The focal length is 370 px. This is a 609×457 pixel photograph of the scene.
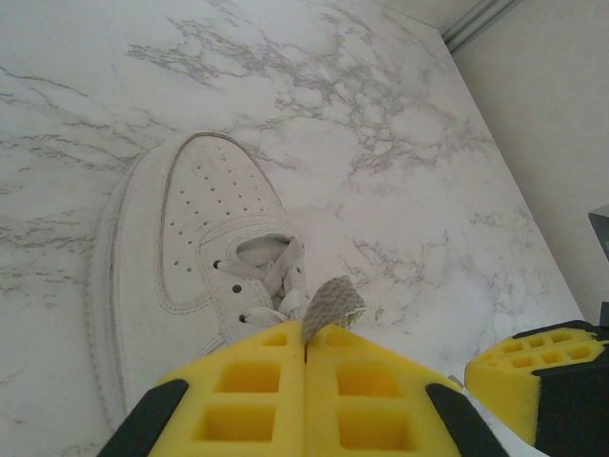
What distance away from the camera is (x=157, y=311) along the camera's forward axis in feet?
0.51

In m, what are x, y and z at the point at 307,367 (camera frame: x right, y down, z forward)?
(0.001, 0.027, 0.070)

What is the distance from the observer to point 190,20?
0.970ft

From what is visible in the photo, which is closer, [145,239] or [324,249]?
[145,239]

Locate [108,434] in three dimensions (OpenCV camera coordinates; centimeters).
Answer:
(-8.7, 9.3, 16.5)

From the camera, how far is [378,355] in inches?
2.91

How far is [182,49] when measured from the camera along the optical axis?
0.28 metres

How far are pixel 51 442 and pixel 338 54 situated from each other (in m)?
0.41

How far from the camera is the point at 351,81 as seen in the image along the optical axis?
0.41 m

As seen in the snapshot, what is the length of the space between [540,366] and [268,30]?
340mm

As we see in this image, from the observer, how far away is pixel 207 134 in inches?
7.81

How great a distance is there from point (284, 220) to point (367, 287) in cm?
13.9

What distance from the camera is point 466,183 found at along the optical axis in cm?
47.9

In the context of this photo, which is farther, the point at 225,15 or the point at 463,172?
the point at 463,172

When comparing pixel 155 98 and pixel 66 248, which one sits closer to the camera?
pixel 66 248

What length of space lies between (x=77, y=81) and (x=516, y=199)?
0.57 metres

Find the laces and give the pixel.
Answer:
(332, 301)

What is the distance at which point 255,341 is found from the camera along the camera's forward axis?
80mm
